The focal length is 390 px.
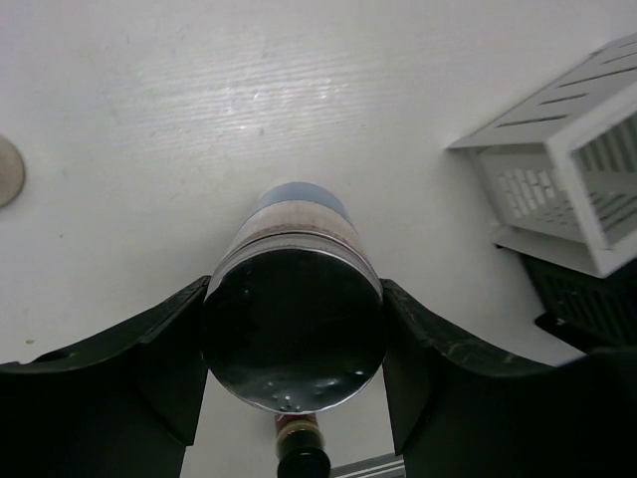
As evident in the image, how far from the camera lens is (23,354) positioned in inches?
13.62

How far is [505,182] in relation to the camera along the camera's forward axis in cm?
33.0

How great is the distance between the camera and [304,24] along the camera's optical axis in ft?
1.073

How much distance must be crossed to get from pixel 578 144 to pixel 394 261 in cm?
18.1

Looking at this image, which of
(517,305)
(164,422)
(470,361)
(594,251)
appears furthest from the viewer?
(517,305)

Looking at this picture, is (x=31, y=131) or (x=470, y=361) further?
(x=31, y=131)

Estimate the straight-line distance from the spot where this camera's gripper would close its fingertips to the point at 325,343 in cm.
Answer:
3.5

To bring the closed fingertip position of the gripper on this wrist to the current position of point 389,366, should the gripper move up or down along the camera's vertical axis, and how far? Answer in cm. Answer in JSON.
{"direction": "down", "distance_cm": 2.2}

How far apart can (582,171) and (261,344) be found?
1.178ft

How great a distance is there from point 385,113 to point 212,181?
16.6cm

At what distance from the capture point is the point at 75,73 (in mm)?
310

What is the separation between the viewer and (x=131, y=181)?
332 millimetres

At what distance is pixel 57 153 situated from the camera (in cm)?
31.9

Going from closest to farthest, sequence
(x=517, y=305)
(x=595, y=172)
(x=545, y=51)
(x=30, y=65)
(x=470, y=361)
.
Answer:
(x=470, y=361)
(x=30, y=65)
(x=595, y=172)
(x=545, y=51)
(x=517, y=305)

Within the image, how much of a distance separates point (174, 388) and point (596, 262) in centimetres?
28.1

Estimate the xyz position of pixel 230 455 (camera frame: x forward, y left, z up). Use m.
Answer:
(0.395, 0.082, -0.216)

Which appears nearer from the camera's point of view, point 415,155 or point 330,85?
point 330,85

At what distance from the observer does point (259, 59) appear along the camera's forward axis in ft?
1.075

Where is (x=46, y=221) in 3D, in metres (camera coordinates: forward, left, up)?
(0.328, 0.224, 0.018)

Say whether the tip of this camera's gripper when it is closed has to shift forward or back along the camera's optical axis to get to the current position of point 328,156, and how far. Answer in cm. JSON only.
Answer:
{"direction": "forward", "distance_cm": 20.2}

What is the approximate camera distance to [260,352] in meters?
0.118

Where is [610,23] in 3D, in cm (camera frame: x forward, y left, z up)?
(36.5, -28.2, 20.7)

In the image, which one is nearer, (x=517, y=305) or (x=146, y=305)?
(x=146, y=305)

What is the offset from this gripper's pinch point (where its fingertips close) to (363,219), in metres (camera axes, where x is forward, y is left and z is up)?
(0.217, -0.055, 0.039)

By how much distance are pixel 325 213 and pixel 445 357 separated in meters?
0.091

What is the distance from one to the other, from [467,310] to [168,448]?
36.2 cm

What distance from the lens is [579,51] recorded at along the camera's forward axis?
1.200 feet
